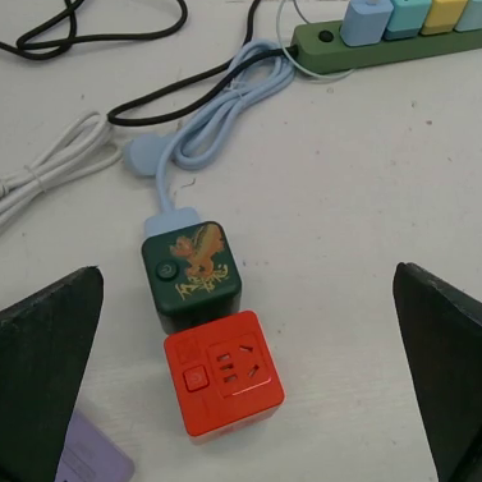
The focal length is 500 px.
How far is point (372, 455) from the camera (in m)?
0.352
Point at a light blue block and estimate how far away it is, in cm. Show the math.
Location: (363, 24)
Opposite edges: (345, 13), (385, 26)
Span in the image = sqrt((385 - 345)^2 + (26 - 13)^2) = 42 px
True span ≈ 4.3 cm
Distance = focal length * true span / span in the image = 500 * 4.3 / 42 = 51.2 cm
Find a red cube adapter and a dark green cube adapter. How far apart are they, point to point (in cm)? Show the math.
Red cube adapter: pixel (224, 373), depth ≈ 28.8 cm
Dark green cube adapter: pixel (196, 284), depth ≈ 31.5 cm
Difference in the image plane ≈ 5.1 cm
Depth difference = 31.5 - 28.8 = 2.7 cm
Distance = sqrt(difference in the image plane^2 + depth difference^2) = sqrt(5.1^2 + 2.7^2) = 5.8 cm
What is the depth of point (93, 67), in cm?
51.0
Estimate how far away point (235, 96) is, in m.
0.485
